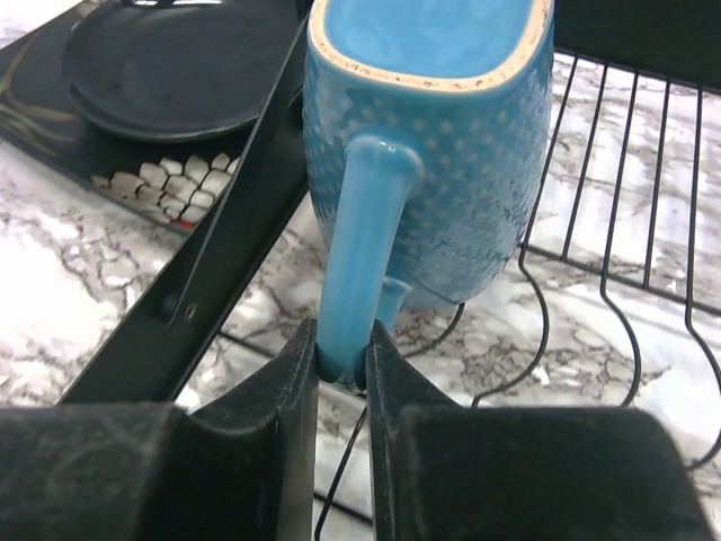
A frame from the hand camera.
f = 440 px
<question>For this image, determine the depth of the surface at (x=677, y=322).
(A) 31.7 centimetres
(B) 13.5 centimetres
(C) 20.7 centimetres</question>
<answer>C</answer>
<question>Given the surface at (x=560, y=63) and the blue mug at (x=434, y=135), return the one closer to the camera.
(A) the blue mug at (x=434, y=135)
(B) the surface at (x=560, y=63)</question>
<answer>A</answer>
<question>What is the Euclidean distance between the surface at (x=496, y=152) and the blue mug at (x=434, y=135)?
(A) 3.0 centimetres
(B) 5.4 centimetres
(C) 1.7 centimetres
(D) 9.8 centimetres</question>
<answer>C</answer>
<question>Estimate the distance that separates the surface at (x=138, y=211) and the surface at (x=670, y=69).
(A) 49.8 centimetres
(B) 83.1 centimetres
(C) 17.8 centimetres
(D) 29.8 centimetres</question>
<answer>D</answer>
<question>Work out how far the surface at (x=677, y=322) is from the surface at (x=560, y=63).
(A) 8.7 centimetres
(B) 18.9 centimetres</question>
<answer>B</answer>
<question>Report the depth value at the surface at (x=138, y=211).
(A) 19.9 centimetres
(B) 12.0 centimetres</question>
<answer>A</answer>
